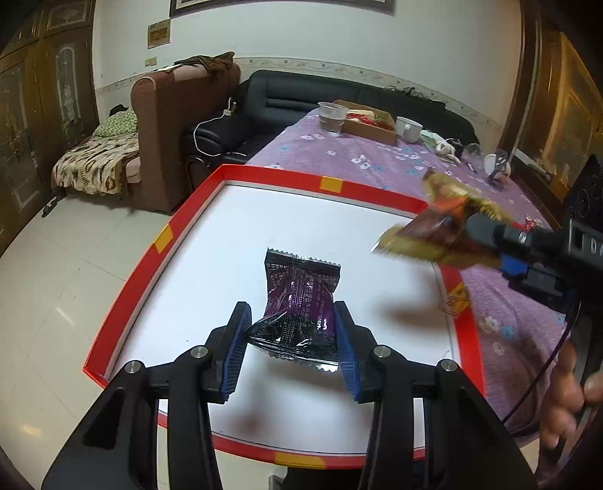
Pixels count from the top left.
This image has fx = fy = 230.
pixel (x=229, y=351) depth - 7.8 cm
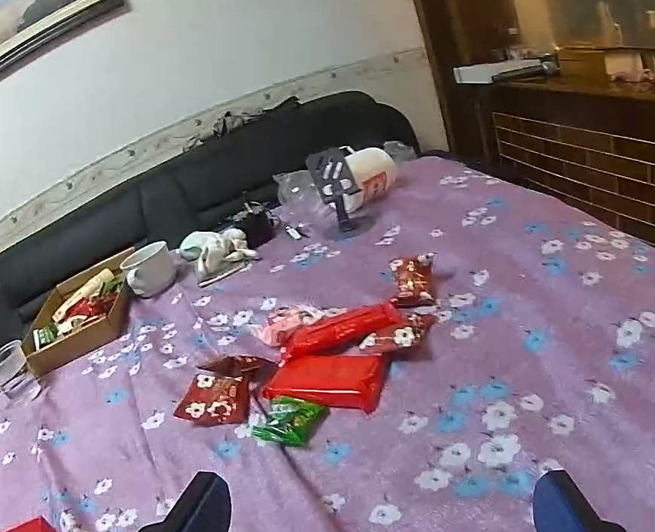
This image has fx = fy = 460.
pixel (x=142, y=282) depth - 69.0 cm
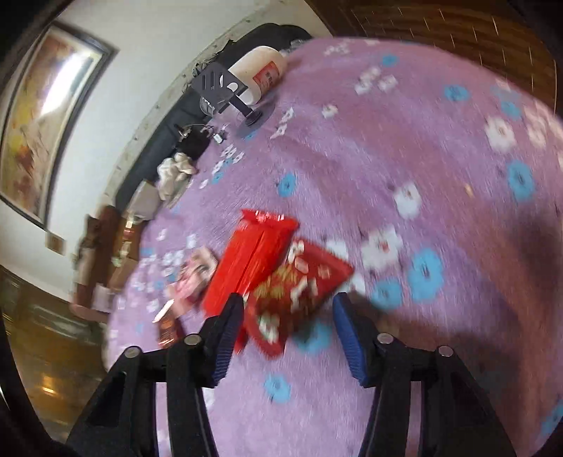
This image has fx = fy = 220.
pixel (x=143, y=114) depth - 109.1 cm
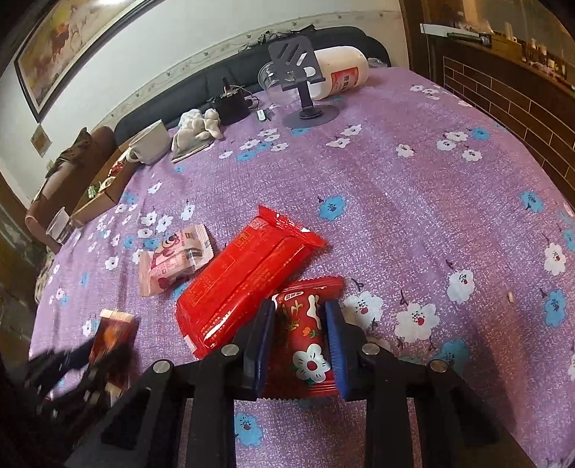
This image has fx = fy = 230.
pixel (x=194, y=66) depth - 113.3 cm
